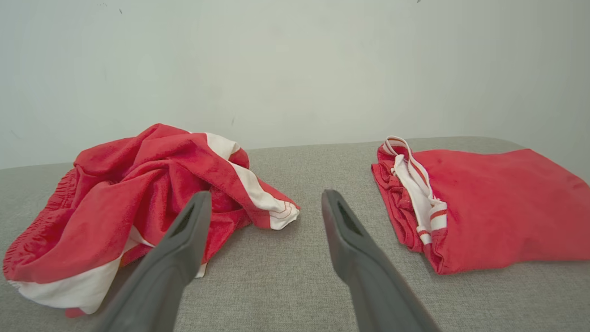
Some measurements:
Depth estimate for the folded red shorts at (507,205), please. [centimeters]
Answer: Approx. 24.2 centimetres.
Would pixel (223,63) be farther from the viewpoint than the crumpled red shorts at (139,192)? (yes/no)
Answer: Yes.
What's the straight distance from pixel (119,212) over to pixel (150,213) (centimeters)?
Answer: Approx. 2.1 centimetres.
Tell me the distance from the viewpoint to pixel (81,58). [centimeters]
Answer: Approx. 58.0 centimetres.
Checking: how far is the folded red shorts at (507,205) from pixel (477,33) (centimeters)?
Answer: Approx. 45.1 centimetres.
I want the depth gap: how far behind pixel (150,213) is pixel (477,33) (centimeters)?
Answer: Approx. 34.7 centimetres.
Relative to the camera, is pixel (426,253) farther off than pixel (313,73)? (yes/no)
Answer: No.
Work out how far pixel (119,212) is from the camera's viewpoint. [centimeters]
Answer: Approx. 19.8 centimetres.
